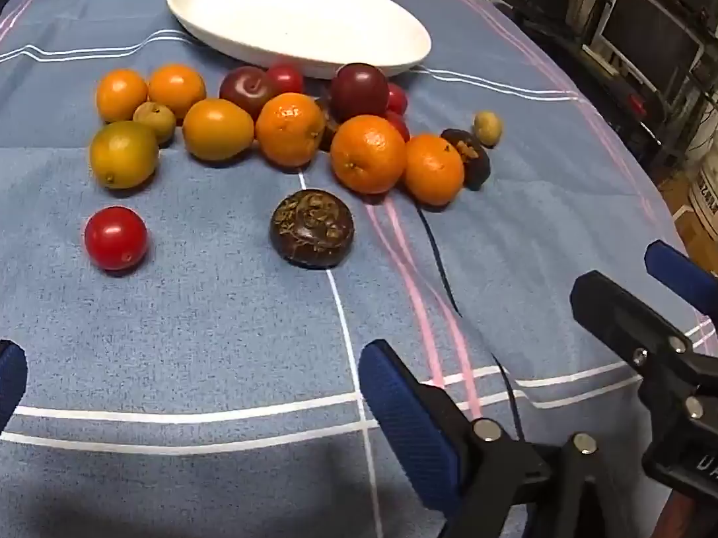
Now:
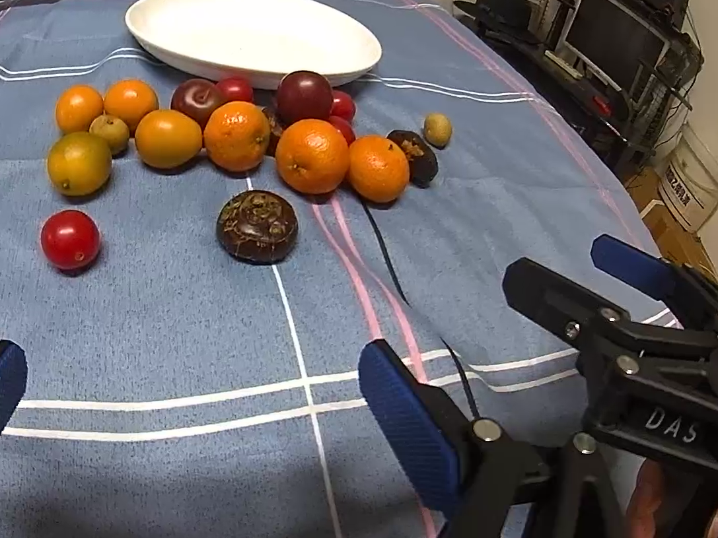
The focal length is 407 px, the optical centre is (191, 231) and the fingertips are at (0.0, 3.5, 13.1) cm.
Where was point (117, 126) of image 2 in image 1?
[164, 114]
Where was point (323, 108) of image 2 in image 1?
[380, 103]
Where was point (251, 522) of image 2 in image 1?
out of view
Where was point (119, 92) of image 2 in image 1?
[164, 78]
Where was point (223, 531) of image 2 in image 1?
out of view
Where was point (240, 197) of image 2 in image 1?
[295, 197]
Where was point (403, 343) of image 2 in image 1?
[457, 359]
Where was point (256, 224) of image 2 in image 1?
[313, 227]
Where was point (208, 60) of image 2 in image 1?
[256, 45]
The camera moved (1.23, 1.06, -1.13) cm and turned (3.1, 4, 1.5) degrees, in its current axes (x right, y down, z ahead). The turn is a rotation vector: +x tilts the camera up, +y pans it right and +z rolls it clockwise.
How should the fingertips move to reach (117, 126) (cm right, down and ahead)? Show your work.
Match in image 1: (164, 114)
Lens distortion: too large to triangulate
Depth: about 25.2 cm
Right of the camera: about -4.7 cm
Down from the camera: about -6.8 cm
Offset = (right, down, depth) - fingertips = (-4.7, -6.8, 25.2) - (0.0, 3.5, 13.1) = (-4.7, -10.3, 12.1) cm
Would the fingertips close on that exact spot? no
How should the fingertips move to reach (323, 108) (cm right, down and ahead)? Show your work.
Match in image 1: (380, 103)
Lens distortion: too large to triangulate
Depth: about 23.9 cm
Right of the camera: about 8.3 cm
Down from the camera: about -7.8 cm
Offset = (right, down, depth) - fingertips = (8.3, -7.8, 23.9) - (0.0, 3.5, 13.1) = (8.3, -11.3, 10.8) cm
Would the fingertips close on that exact spot? no
